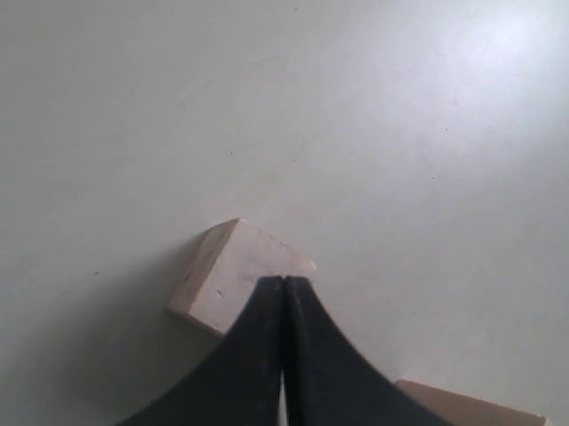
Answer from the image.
From the camera's viewpoint, is point (446, 13) closer in than point (217, 136)? (Y/N) N
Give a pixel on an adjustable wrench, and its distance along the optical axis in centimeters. The camera can't see the adjustable wrench from here.
Along the viewing direction, how far away is point (296, 390)? Answer in centimeters. Its depth is about 8 cm.
What distance is the tiny pale wood cube at (234, 270) from the camera at? Answer in centimeters. The camera is 16 cm from the tiny pale wood cube at (234, 270).
